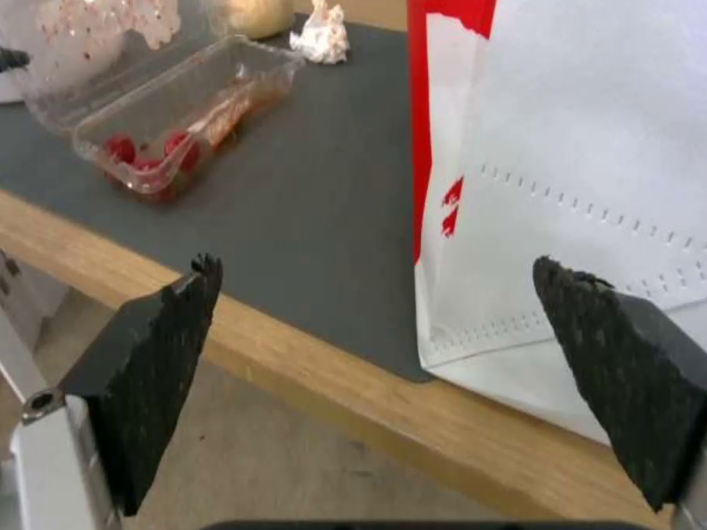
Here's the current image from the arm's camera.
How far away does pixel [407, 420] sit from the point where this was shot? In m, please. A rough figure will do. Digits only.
0.20
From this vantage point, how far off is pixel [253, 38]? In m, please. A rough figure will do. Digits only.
0.49
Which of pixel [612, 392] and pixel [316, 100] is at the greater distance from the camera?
pixel [316, 100]
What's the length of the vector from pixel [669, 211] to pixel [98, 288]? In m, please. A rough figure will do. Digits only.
0.32
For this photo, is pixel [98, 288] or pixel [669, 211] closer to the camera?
pixel [669, 211]
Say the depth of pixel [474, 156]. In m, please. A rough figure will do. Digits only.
0.16
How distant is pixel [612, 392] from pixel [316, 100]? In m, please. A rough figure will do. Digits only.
0.36
